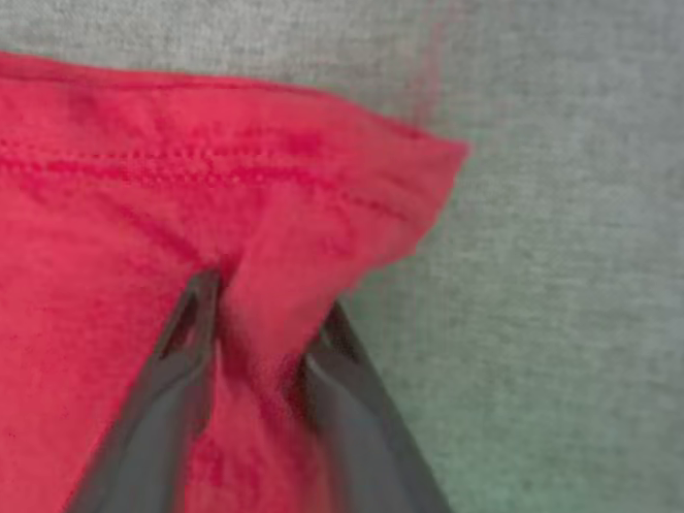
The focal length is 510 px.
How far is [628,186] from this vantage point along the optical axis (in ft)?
0.39

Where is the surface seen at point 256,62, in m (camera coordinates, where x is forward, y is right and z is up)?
(0.110, -0.019, 0.043)

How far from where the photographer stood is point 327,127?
0.10 metres

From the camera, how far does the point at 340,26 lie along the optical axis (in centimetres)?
11.2

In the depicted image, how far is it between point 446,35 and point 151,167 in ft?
0.23

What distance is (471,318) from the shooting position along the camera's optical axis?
114 millimetres

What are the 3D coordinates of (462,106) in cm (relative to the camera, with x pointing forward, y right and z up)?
(11.6, 2.6, 3.3)

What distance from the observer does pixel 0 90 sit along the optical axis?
99 millimetres

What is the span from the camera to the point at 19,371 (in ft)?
0.33

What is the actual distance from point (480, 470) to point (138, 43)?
0.12m

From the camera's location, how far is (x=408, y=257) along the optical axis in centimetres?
11.3

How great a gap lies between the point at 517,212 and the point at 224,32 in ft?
0.25

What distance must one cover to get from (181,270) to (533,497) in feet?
0.29

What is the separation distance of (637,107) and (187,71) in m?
0.10

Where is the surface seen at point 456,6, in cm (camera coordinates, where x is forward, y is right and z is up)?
(11.7, 2.5, 5.5)

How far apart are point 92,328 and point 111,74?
0.06 meters

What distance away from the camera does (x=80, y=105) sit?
101 millimetres

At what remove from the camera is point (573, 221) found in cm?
11.7
